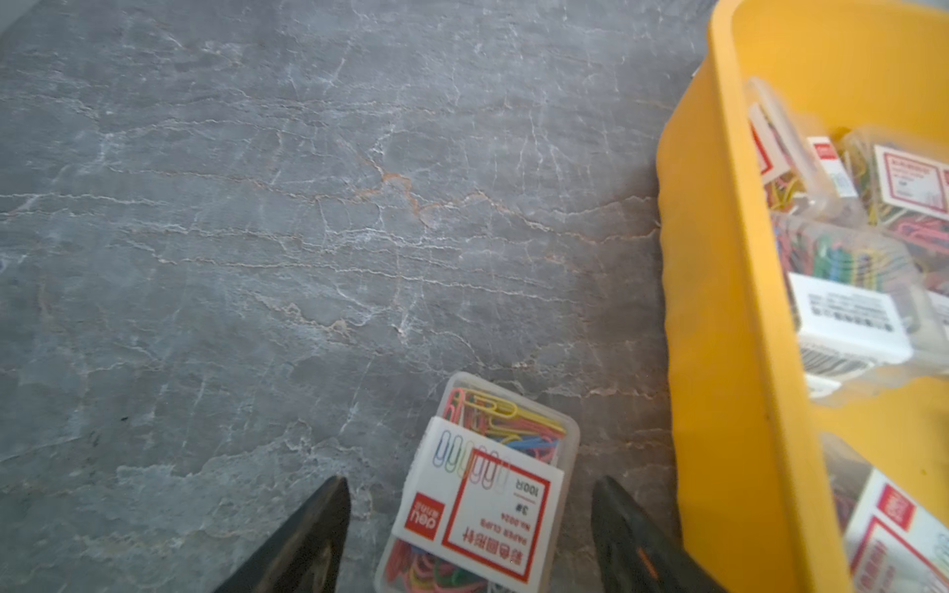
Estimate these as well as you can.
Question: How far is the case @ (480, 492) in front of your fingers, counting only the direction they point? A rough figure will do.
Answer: 9 millimetres.

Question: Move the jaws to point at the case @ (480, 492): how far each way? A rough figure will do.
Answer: 3 millimetres right, then 15 millimetres down.

